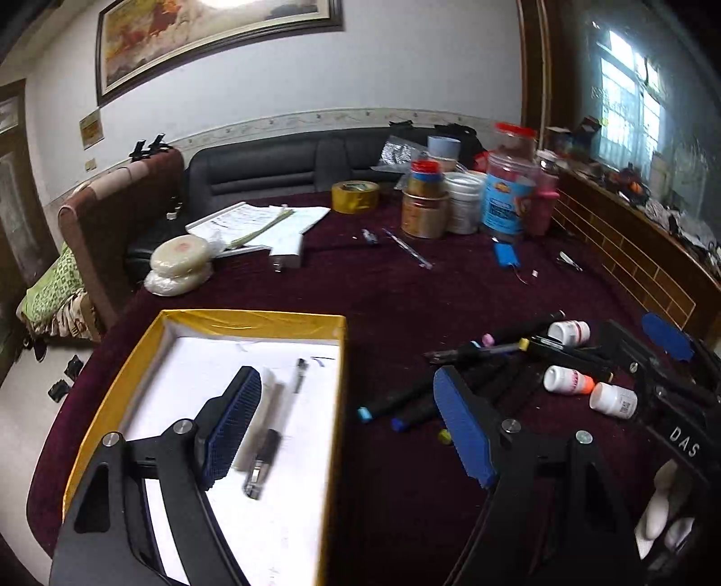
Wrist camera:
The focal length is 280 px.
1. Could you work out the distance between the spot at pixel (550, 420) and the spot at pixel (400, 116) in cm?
173.6 cm
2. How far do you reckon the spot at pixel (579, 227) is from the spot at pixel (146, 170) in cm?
It's about 220.9 cm.
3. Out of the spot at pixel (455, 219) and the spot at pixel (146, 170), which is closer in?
I'd say the spot at pixel (455, 219).
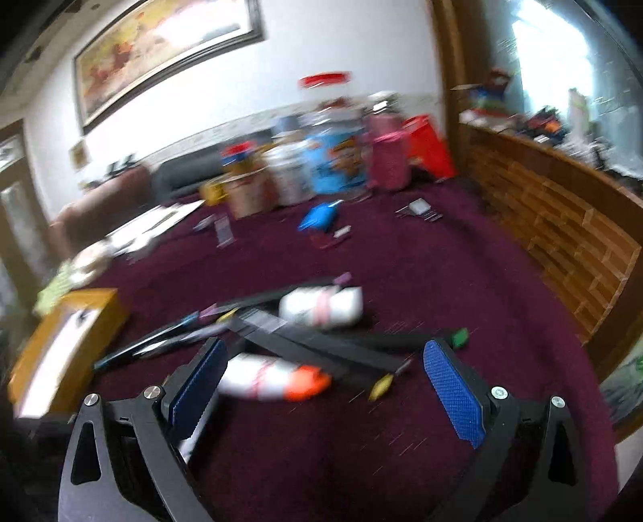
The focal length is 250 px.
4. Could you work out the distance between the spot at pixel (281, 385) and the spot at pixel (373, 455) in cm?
7.9 cm
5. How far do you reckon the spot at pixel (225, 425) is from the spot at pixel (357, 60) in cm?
It's about 184.7 cm.
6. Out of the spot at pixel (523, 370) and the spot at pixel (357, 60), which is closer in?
I'd say the spot at pixel (523, 370).
